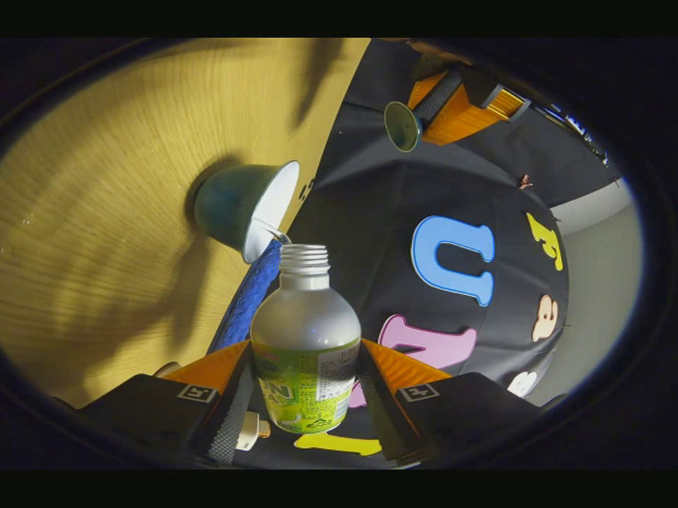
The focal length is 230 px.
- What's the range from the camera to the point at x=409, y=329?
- I'd say 0.546 m.
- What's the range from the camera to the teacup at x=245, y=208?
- I'd say 0.094 m.
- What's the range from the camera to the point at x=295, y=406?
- I'd say 0.101 m.
